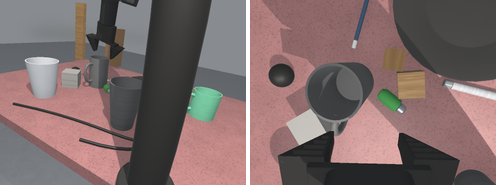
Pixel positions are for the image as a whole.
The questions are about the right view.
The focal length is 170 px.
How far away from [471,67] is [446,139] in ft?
0.41

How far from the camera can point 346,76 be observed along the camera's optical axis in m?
0.30

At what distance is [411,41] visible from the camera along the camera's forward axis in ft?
0.87

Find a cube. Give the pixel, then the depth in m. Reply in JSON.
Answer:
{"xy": [411, 84], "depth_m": 0.254}

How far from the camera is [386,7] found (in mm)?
274

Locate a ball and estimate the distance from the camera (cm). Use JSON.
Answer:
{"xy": [281, 75], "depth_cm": 27.5}

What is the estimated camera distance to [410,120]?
304 mm

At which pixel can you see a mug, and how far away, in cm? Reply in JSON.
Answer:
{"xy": [338, 91], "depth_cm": 30.2}

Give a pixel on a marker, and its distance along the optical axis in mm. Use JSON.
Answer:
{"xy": [482, 92], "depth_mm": 270}

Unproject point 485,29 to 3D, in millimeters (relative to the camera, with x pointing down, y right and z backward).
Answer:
(-93, 165, -262)

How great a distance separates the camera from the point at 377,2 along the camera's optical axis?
274mm

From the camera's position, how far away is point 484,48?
265 mm

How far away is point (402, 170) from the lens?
0.12 m

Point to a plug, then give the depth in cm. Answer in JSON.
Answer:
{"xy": [391, 101], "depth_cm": 27.7}

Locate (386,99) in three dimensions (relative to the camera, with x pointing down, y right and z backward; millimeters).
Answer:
(10, 22, -277)

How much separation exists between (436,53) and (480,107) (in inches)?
4.48

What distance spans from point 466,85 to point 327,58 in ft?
0.76

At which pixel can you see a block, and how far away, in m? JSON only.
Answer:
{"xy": [394, 59], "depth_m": 0.257}

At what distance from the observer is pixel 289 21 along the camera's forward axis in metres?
0.30
